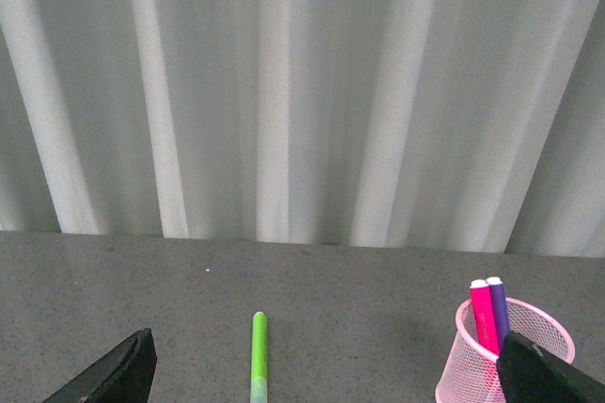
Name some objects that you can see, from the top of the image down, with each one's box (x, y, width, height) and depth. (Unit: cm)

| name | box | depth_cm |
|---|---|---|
| purple marker | [486, 277, 24, 74] | 34.2 |
| pink marker | [470, 279, 30, 76] | 35.0 |

